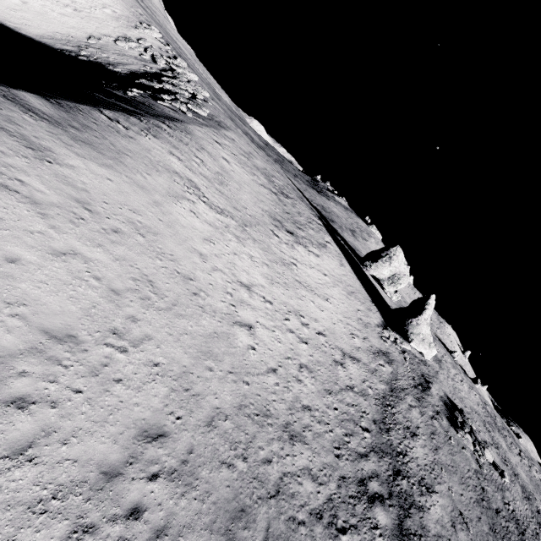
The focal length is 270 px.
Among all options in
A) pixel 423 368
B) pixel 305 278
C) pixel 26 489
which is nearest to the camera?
pixel 26 489

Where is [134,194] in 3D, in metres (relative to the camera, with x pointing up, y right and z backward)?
(3.94, -7.07, -14.10)

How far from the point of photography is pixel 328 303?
26.0m

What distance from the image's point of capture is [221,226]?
64.0 ft

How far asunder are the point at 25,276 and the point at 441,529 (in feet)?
82.4

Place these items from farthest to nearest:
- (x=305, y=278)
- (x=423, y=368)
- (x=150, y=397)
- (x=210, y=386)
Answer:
(x=423, y=368) → (x=305, y=278) → (x=210, y=386) → (x=150, y=397)

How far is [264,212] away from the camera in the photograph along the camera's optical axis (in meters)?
27.0

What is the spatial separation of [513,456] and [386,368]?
24.2m

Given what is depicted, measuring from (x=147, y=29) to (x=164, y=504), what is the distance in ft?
206

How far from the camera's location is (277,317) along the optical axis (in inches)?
737

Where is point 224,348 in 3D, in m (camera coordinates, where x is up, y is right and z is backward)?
(-3.90, -2.30, -13.50)

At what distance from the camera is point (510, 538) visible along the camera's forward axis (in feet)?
64.8

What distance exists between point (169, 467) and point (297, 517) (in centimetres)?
623

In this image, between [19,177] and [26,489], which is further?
[19,177]

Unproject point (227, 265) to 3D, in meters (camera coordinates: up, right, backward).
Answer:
(0.36, -2.78, -17.59)

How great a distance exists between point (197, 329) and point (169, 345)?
1.86 m

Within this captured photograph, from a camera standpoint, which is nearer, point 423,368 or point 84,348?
point 84,348

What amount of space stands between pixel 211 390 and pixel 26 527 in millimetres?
6411

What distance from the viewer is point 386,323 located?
33.0 metres

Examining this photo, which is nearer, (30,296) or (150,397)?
(30,296)

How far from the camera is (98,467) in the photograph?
23.4 ft

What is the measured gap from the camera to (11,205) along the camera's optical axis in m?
8.91

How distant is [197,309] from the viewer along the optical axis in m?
13.5
